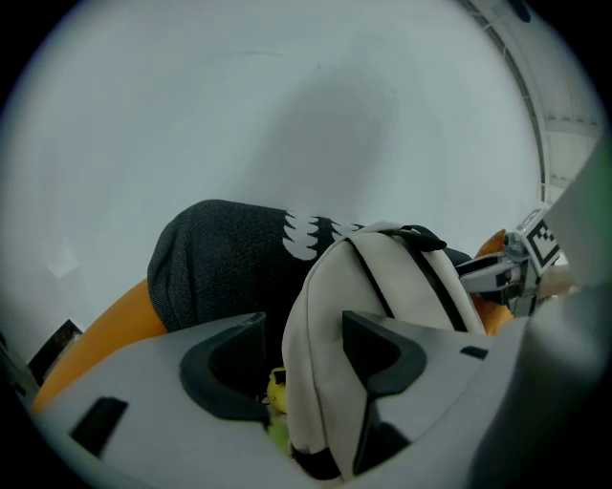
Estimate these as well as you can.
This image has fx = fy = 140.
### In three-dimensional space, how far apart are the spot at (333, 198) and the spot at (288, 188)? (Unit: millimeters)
76

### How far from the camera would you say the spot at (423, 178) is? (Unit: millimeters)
248

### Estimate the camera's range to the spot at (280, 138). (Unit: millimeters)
190

